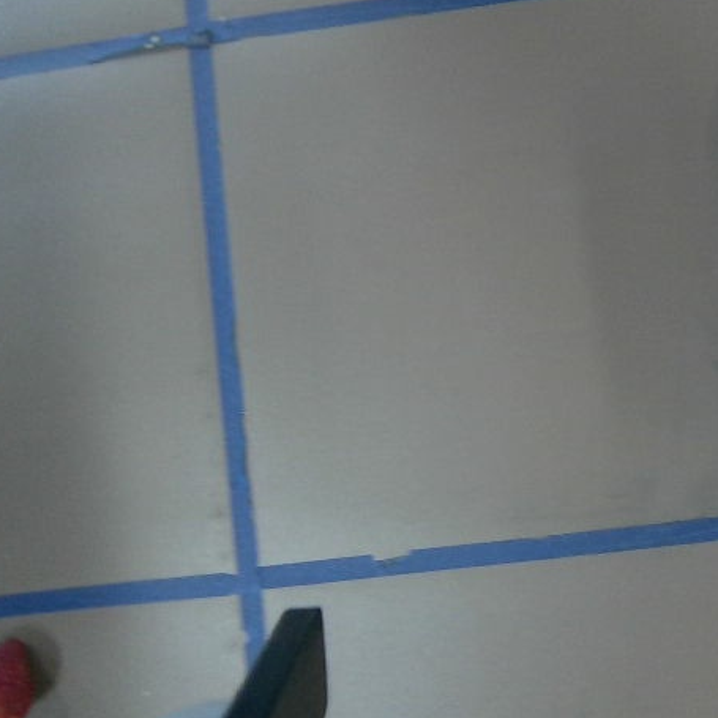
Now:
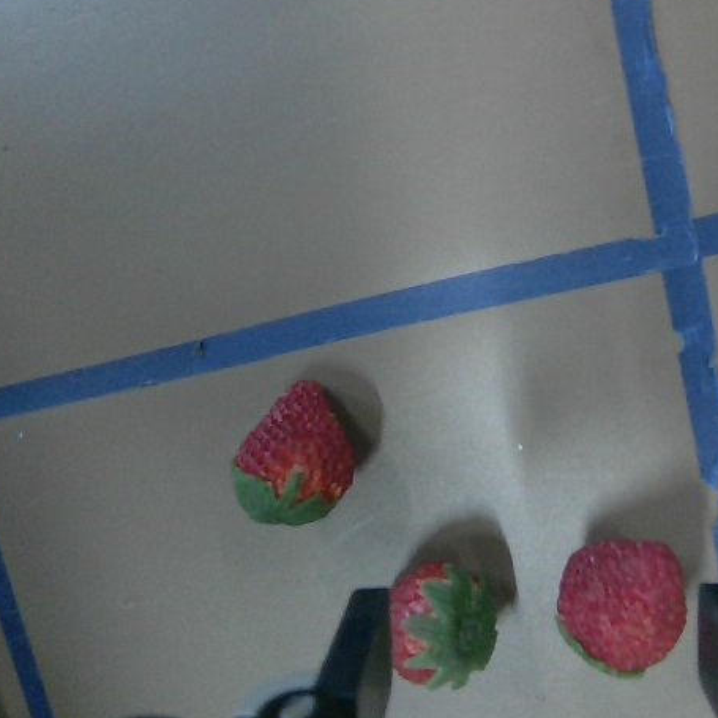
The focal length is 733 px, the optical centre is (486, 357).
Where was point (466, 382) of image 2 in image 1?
[117, 649]
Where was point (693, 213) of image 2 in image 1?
[258, 564]
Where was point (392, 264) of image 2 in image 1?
[80, 570]
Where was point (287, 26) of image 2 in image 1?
[36, 419]
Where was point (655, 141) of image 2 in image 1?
[241, 521]
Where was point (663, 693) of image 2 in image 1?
out of view
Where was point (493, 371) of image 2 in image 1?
[134, 643]
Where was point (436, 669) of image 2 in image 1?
out of view
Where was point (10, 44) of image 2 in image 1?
out of view
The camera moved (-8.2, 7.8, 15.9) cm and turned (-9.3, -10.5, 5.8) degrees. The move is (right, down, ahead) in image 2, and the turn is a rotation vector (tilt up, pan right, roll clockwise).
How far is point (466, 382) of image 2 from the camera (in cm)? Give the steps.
Same point in image 1: (117, 649)
Lens distortion: small
Corrected for the turn = (117, 649) rotated by (9.3, 10.5, -5.8) degrees = (308, 529)
Disparity in x = 308 − 466 = -158 px
Pixels from centre = 308 − 486 = -178 px
Depth = (focal length × move right − pixels from centre × move ahead) ÷ disparity = (733 × (-8.2) − (-178) × 15.9) ÷ (-158) = (-6010.6 − (-2830.2)) ÷ (-158) = -3180.4 ÷ (-158) = 20.1 cm
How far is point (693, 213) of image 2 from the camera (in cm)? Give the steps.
Same point in image 1: (258, 564)
Lens distortion: small
Corrected for the turn = (258, 564) rotated by (9.3, 10.5, -5.8) degrees = (418, 449)
Disparity in x = 418 − 693 = -275 px
Pixels from centre = 418 − 486 = -68 px
Depth = (focal length × move right − pixels from centre × move ahead) ÷ disparity = (733 × (-8.2) − (-68) × 15.9) ÷ (-275) = (-6010.6 − (-1081.2)) ÷ (-275) = -4929.4 ÷ (-275) = 17.9 cm
